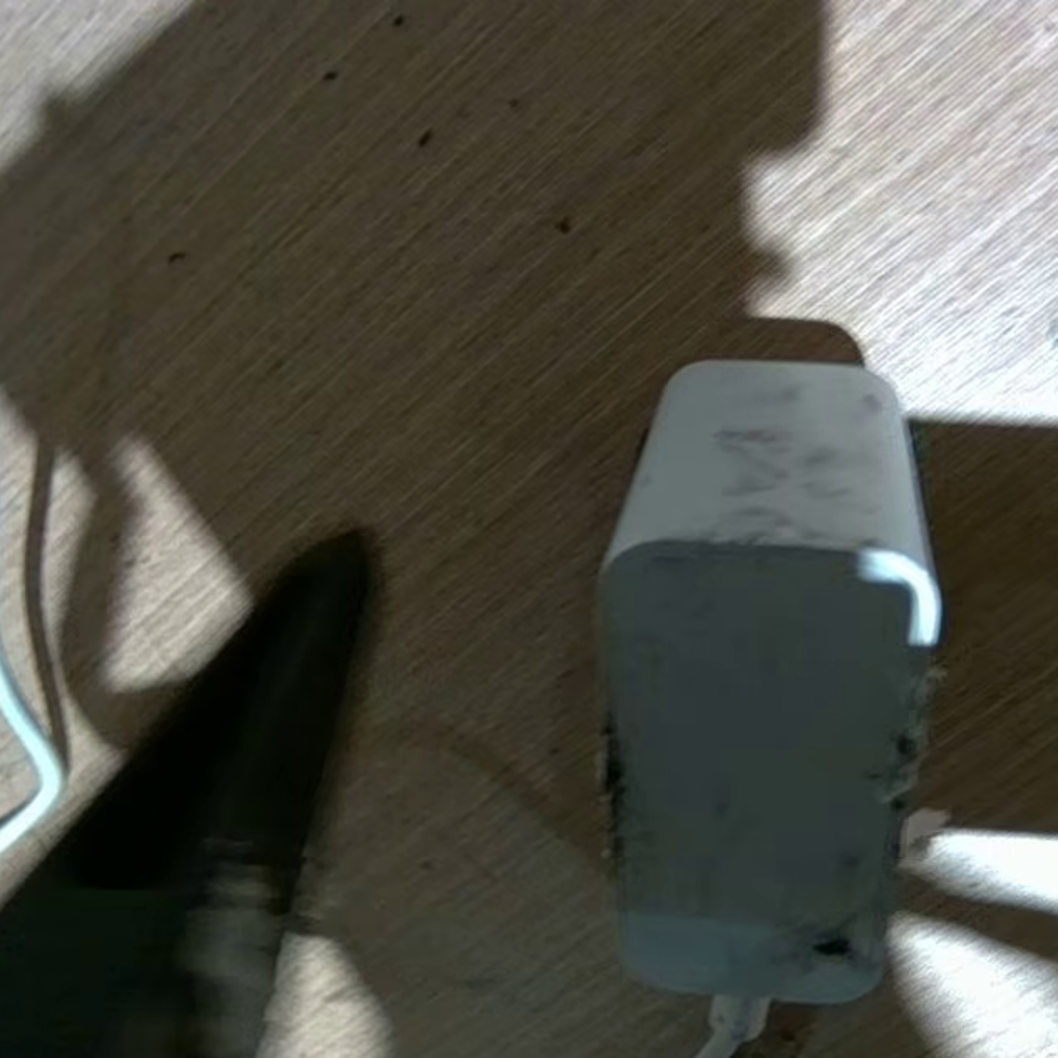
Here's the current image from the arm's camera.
1. the white cube adapter near x=769, y=575, width
(in centimeters)
That'd be about 2.6 centimeters.
2. How much distance separates the camera from the white cube adapter near x=769, y=575 (centimeters)?
8.2 centimeters from the camera.
3. Measure the white cube adapter near x=769, y=575 for me, longest side. (in centimeters)
close to 6.3 centimeters
